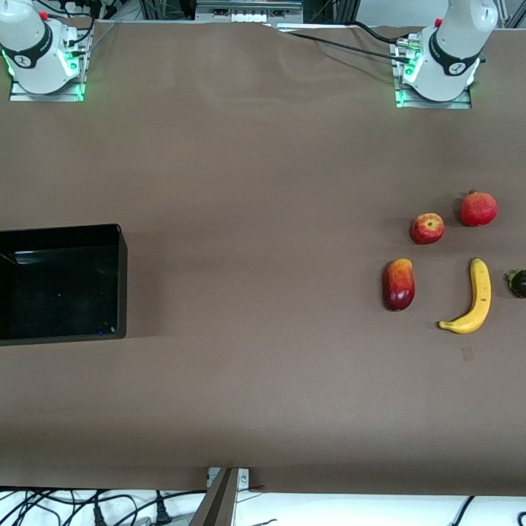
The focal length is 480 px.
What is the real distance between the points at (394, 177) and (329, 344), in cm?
45.7
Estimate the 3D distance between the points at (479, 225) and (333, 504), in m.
0.714
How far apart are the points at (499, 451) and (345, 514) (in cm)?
34.5
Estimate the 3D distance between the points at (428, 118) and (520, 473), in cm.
84.7
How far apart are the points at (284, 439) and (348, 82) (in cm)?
91.6
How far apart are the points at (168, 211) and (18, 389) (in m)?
0.516
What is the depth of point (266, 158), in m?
1.203
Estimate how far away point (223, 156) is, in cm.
120.3
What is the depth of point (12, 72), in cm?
126.4
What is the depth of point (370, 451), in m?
0.981
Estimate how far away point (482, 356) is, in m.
1.041
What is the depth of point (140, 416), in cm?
100.5
